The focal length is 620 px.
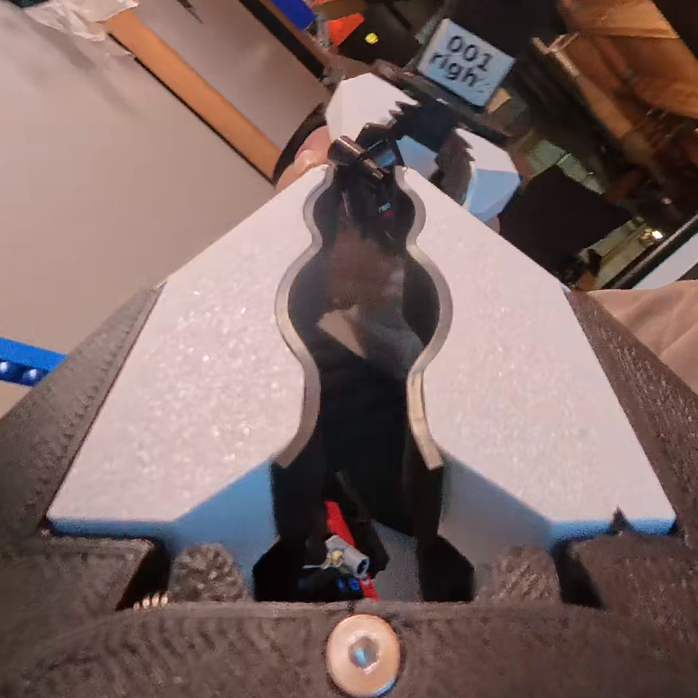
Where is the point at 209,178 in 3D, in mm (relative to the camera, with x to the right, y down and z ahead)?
(-117, -151, 514)

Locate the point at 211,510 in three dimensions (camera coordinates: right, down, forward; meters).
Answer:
(-0.014, 0.015, 0.070)

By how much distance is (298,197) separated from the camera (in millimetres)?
115

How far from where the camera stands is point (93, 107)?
43.1cm

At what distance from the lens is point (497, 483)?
0.071m

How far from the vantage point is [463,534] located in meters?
0.077

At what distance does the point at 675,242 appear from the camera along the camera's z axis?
722 mm

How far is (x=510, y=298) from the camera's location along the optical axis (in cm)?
9.4

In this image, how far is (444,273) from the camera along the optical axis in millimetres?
99

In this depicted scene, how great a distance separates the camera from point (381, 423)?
1.280ft

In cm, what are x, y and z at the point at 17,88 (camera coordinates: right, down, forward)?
(-20.4, -16.5, 36.6)

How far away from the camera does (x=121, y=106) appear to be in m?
0.473
